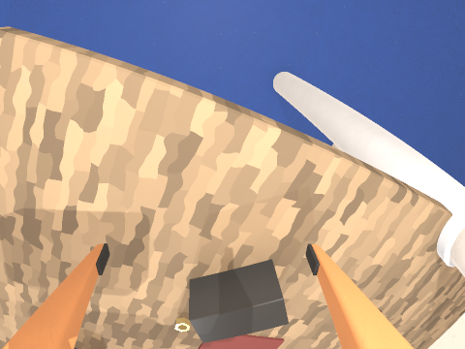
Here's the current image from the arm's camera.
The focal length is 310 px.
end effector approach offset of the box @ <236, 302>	8.0 cm
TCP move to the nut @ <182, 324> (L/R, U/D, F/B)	left by 3.0 cm, down by 20.3 cm and forward by 11.5 cm
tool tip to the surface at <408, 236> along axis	13.0 cm
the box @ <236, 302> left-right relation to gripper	right
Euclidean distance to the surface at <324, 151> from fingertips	15.6 cm
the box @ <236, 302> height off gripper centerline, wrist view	down by 12.5 cm
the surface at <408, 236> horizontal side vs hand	right
